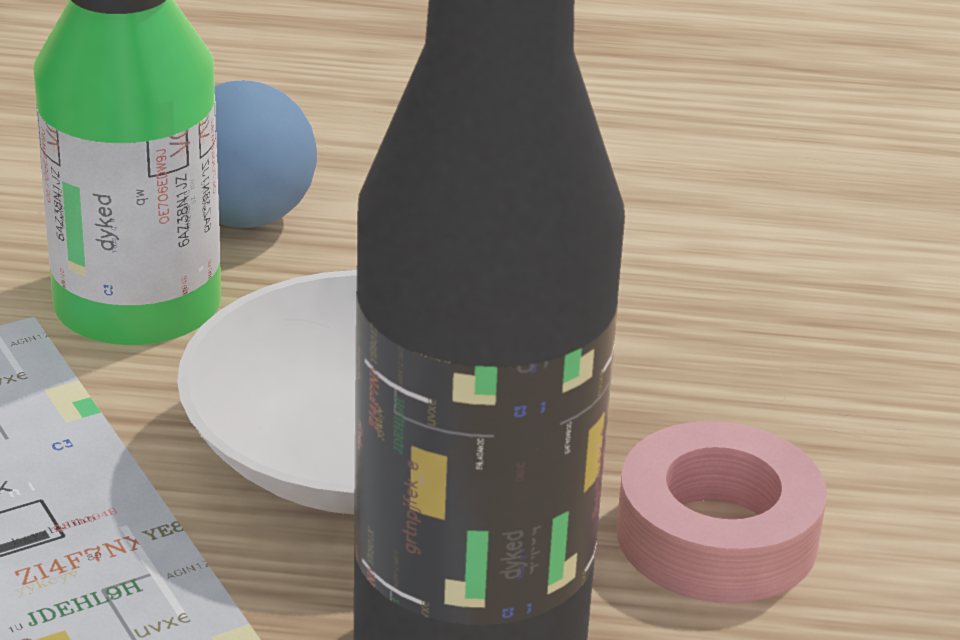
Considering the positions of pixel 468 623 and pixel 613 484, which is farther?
pixel 613 484

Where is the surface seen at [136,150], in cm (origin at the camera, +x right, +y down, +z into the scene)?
(-10.1, -5.0, 64.3)

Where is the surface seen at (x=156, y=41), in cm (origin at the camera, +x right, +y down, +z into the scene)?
(-9.4, -8.1, 63.6)

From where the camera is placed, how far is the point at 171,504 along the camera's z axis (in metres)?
0.617

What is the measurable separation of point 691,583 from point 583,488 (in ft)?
0.291

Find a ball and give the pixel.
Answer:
(260, 153)

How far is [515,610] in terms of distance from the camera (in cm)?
52.1

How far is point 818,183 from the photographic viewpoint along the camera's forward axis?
0.780 metres

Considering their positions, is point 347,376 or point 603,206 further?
point 347,376

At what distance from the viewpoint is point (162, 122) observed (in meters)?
0.641

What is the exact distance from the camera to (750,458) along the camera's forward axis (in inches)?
24.27

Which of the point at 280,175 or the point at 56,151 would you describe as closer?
the point at 56,151

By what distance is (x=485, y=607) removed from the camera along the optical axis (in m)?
0.518

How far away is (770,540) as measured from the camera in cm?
58.5

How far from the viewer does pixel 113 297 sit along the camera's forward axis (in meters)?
0.671

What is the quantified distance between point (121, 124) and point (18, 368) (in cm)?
8.6

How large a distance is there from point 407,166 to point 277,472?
0.143 meters

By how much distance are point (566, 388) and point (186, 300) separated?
221 millimetres
